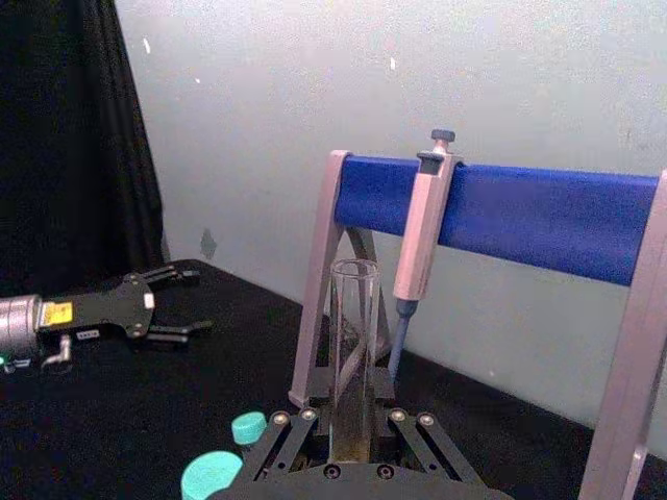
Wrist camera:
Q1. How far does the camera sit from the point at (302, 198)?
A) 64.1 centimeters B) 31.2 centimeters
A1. A

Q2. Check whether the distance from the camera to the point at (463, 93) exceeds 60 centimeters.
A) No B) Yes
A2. A

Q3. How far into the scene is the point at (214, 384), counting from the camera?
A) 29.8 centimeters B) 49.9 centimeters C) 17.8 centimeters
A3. B

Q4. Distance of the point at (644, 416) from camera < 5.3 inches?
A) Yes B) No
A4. B

